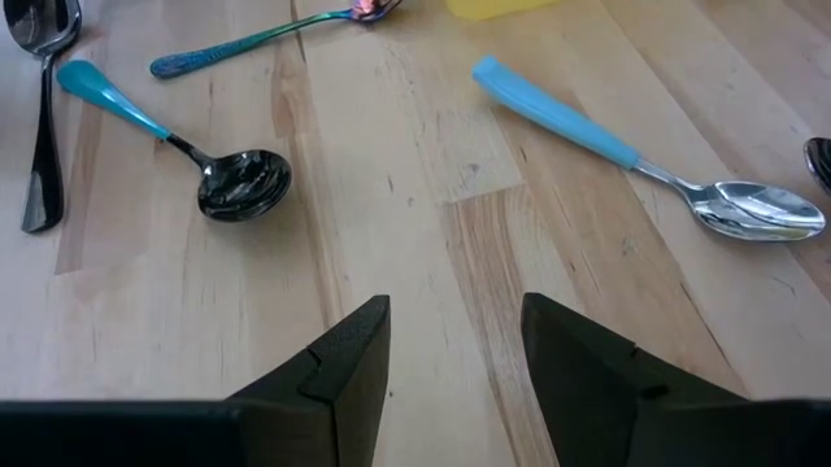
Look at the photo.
[request] Sweeping across the image from its left edge, which of the light-blue-handled spoon near (751, 212) or the blue-handled spoon near (247, 179) would the gripper draw level with first?
[reply] the blue-handled spoon
[request] Reading the image line by line, starting at the top like a page of text, which of the iridescent spoon near (174, 65) or the blue-handled spoon near (247, 179) comes earlier?
[reply] the iridescent spoon
[request] If the iridescent spoon near (174, 65) and the light-blue-handled spoon near (751, 212) swapped places, would the iridescent spoon near (174, 65) look bigger to the camera afterward?
[reply] yes
[request] Lowering the maximum range of a depth filter until one of the light-blue-handled spoon near (751, 212) or the iridescent spoon near (174, 65) is dropped, which goes first?
[reply] the iridescent spoon
[request] Asked to hand over the left-hand one of the two as seen in the picture, which would you give, the light-blue-handled spoon near (751, 212) or the blue-handled spoon near (247, 179)?
[reply] the blue-handled spoon
